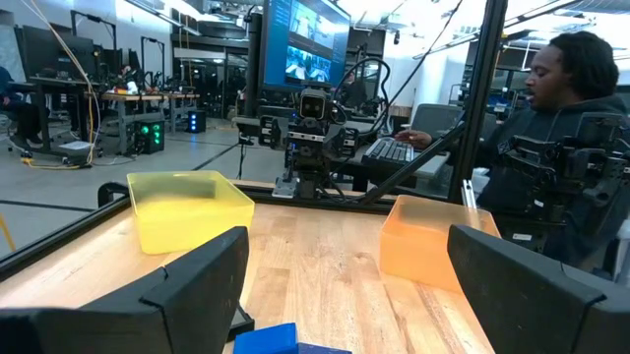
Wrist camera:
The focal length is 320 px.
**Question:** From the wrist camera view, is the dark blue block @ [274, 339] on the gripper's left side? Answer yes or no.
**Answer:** yes

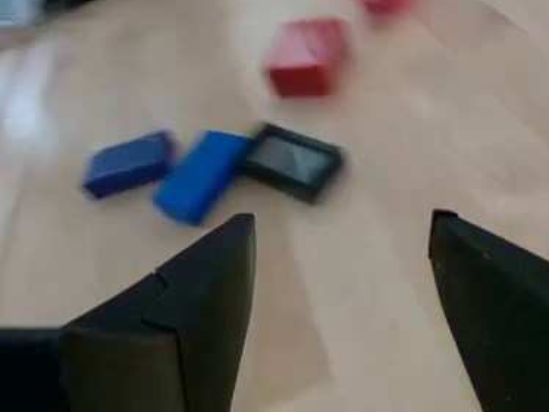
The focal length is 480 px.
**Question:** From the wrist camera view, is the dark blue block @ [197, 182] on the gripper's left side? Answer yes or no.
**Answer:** yes

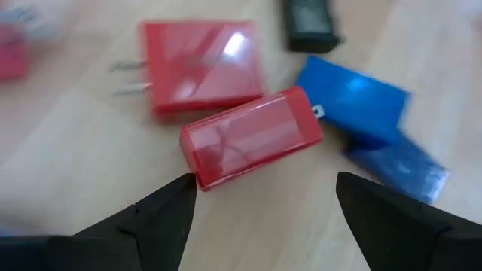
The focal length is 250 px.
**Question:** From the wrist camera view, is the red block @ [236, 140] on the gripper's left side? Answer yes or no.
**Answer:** yes

